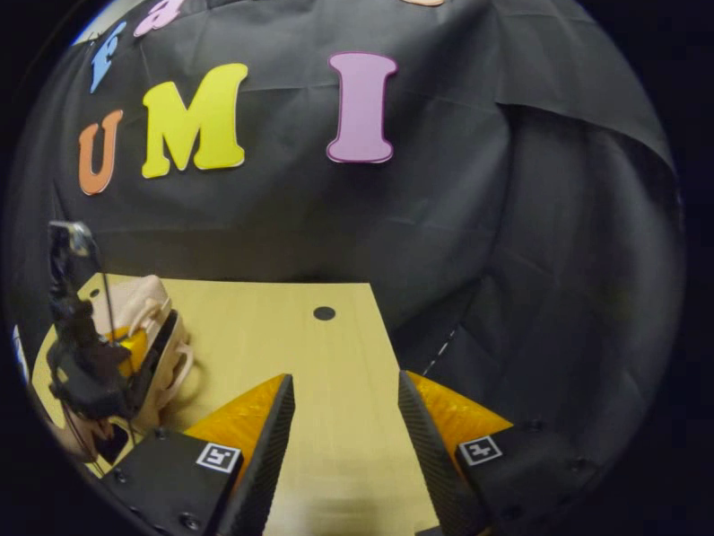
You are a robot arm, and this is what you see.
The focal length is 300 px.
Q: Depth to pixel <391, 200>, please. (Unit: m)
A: About 0.814m
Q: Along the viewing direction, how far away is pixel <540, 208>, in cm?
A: About 73.4cm
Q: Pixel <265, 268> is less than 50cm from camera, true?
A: No
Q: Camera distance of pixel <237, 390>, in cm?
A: About 51.4cm
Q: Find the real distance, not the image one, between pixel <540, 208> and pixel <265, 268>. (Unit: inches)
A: About 33.7in
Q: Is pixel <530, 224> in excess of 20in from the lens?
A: Yes
